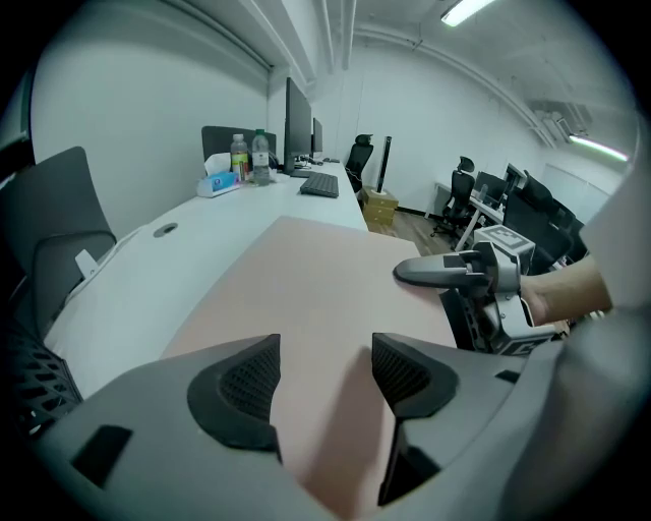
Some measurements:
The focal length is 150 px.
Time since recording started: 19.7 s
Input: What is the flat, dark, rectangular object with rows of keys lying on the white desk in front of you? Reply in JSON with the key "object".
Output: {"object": "keyboard"}
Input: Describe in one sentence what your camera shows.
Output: A wide-angle view of an office shows a white desk with a pale pink covering, bottles, a tissue pack, a keyboard and monitors, with gripper jaws in the foreground and a person's arm by another gripper device on the right.
Input: The spot at pixel column 265, row 300 is how far from the camera?
Output: 0.13m
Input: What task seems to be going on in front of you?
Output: No clear task is visible yet, as the grippers are just held over an empty part of the desk.
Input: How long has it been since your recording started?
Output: It has been 19.7 seconds since the recording started.
